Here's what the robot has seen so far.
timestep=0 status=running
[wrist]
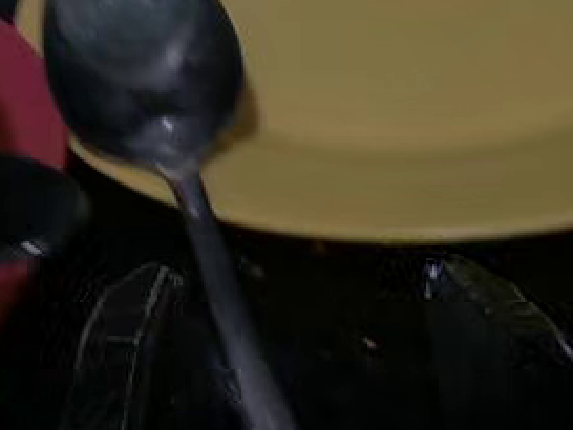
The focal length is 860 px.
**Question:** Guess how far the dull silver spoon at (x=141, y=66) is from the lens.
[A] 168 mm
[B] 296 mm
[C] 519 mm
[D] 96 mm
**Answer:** A

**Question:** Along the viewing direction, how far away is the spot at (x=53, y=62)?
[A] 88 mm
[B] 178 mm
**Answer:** B

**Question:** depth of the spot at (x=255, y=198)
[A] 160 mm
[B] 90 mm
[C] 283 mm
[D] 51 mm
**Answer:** A

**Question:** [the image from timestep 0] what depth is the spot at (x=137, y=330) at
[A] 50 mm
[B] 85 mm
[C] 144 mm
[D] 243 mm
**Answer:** B

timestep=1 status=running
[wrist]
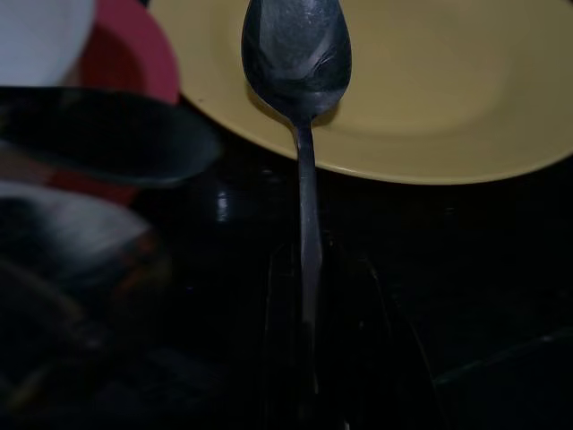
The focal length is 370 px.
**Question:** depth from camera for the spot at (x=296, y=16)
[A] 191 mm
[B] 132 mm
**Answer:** B

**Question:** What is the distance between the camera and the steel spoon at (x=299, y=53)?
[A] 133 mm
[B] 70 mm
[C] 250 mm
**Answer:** A

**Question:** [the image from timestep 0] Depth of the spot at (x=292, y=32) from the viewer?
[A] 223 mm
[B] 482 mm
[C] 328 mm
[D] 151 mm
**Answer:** A

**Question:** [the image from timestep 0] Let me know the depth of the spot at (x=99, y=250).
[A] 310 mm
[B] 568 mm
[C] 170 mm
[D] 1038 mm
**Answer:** C

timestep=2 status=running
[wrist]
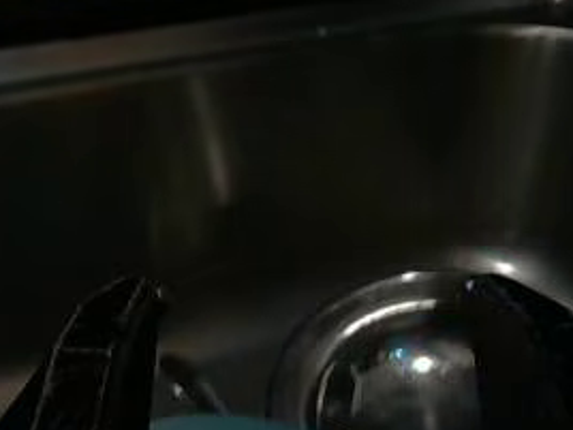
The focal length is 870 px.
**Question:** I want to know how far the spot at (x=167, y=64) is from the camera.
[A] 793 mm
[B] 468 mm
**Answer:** B

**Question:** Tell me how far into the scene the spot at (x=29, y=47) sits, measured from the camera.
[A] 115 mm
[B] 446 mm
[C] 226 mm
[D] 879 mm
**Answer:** B

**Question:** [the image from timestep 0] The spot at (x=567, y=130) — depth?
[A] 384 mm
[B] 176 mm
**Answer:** B

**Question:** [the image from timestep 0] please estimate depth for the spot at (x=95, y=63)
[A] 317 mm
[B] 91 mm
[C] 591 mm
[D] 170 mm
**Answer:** D

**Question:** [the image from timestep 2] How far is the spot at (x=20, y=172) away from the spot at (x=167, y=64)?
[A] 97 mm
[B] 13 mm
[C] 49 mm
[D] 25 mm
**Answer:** A

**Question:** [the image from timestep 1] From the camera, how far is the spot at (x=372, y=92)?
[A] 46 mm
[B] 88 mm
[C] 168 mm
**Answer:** C

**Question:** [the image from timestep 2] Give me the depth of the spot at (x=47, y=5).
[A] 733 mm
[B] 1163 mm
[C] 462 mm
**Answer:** C

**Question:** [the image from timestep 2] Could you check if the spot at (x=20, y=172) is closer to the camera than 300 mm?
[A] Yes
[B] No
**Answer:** B

